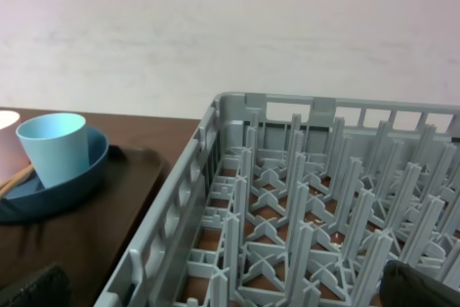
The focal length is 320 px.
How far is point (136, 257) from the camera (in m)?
0.19
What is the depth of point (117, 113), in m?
0.64
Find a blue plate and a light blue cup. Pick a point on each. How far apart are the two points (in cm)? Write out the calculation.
Blue plate: at (30, 203), depth ≈ 33.6 cm
Light blue cup: at (61, 125), depth ≈ 39.3 cm
Offset in the image plane ≈ 9.2 cm
Depth offset = 39.3 − 33.6 = 5.7 cm
Straight-line distance = √(offset in the image plane² + depth offset²) = √(9.2² + 5.7²) = 10.8 cm
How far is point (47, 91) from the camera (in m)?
0.64
